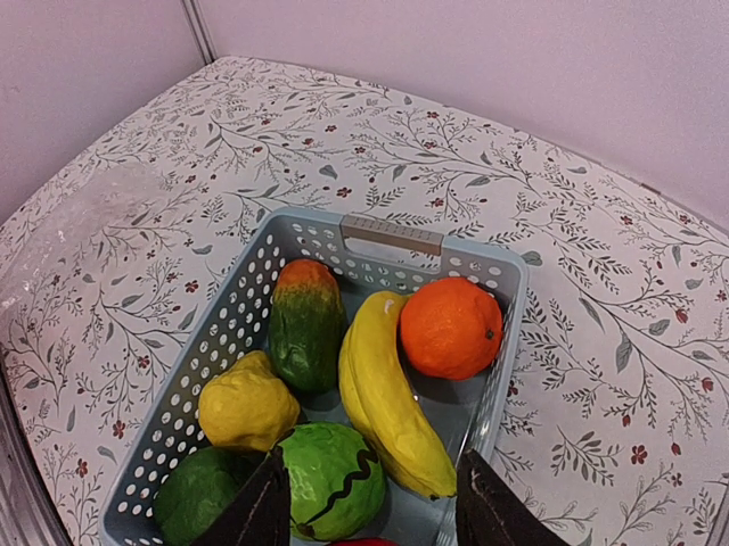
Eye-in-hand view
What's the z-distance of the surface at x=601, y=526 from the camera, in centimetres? 20.8
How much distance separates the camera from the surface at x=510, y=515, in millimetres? 60
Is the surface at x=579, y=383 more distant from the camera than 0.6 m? no
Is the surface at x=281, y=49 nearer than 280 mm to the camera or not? no
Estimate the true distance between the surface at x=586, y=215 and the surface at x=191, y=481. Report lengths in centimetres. 44.0
